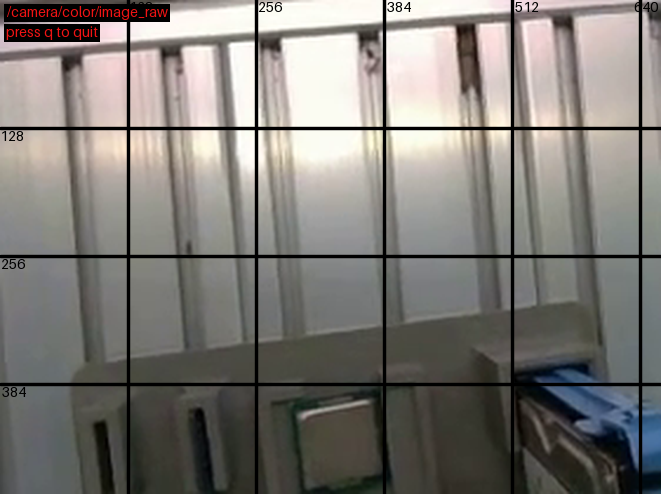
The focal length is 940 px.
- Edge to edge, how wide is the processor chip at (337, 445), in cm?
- Approx. 3.2 centimeters
